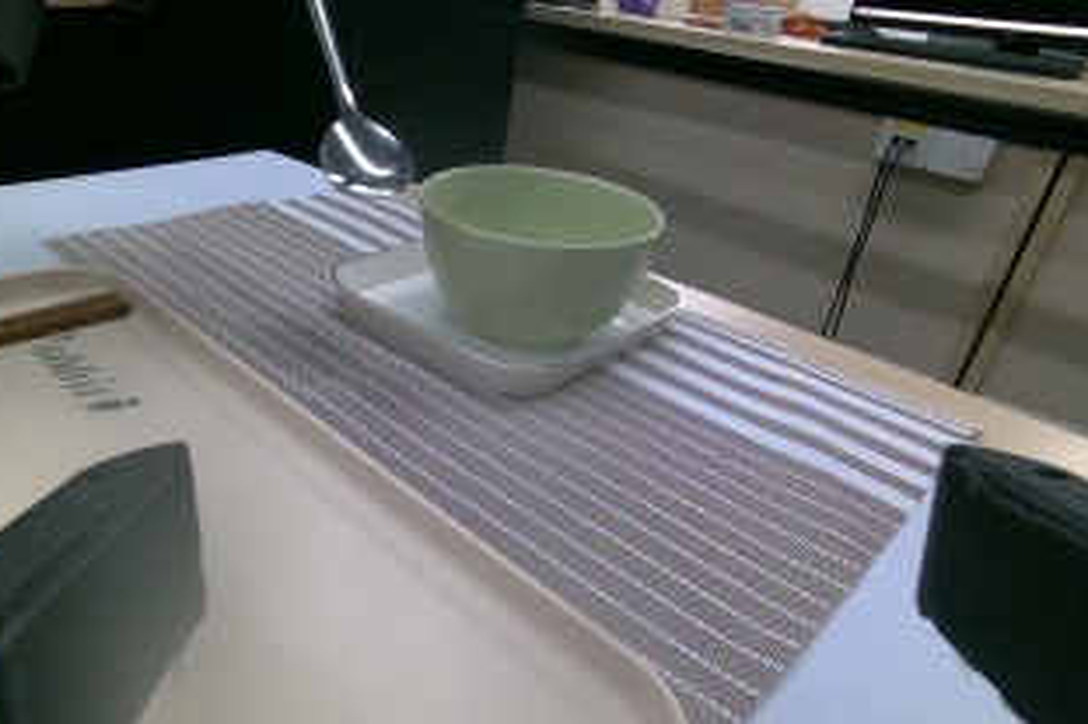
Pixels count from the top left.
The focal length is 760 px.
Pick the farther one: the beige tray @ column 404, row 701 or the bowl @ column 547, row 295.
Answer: The bowl
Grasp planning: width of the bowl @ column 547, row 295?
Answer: About 10.1cm
